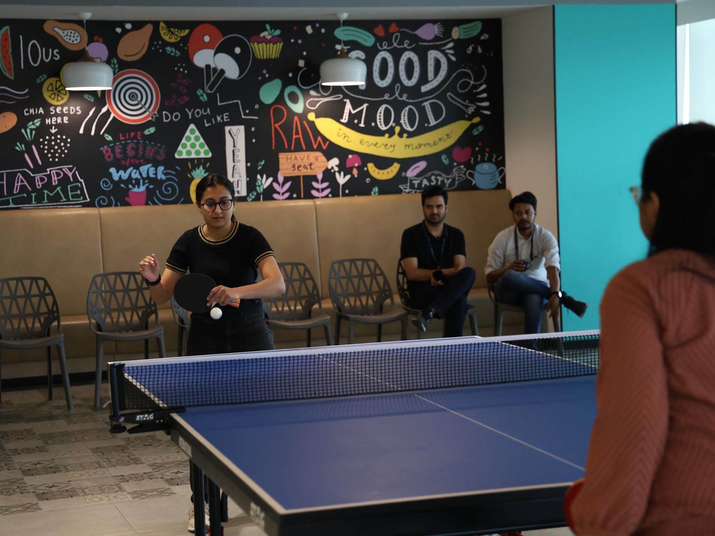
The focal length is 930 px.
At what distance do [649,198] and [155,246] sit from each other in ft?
20.8

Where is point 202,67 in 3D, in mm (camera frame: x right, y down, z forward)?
(-1286, -1664, 7673)

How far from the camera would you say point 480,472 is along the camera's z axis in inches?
82.5

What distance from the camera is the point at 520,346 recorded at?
12.6 ft

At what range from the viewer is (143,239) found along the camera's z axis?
7.44 m

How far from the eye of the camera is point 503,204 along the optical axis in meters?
8.31

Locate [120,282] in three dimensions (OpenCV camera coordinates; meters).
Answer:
(-1.75, 0.10, 6.84)

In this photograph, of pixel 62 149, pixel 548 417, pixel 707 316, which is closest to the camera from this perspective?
pixel 707 316

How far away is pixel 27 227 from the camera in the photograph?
23.7 feet

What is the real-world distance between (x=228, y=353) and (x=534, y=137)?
4811mm

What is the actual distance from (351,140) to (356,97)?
0.37m

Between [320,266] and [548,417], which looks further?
[320,266]

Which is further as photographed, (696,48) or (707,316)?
(696,48)

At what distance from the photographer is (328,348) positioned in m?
3.60

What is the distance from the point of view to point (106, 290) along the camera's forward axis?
6717mm

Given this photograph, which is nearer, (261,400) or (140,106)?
(261,400)

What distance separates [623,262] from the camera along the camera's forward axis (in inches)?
309

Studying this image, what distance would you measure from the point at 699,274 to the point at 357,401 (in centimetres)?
160

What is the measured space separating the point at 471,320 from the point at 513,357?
3526 mm

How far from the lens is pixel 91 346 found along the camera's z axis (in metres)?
6.94

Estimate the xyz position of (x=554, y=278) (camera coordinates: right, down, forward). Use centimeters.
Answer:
(144, 8, 682)

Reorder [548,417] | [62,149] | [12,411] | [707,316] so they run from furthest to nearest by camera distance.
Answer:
[62,149] → [12,411] → [548,417] → [707,316]

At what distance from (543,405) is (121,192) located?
5559 mm
